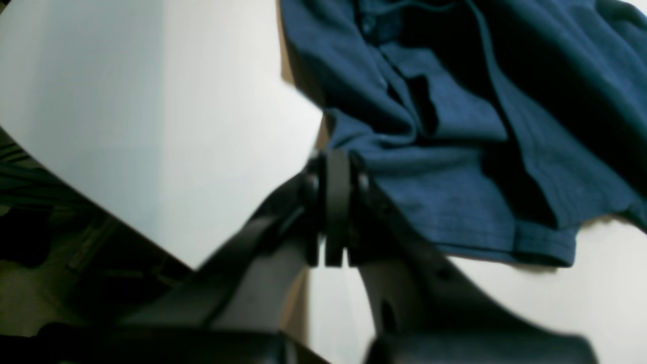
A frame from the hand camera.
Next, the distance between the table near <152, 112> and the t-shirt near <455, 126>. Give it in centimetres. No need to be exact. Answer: 17cm.
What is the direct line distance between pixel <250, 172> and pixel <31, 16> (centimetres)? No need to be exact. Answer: 15cm.
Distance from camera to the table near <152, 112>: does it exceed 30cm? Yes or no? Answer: No.
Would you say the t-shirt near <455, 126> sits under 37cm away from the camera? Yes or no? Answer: Yes.
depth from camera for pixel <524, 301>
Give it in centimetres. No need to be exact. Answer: 16cm.
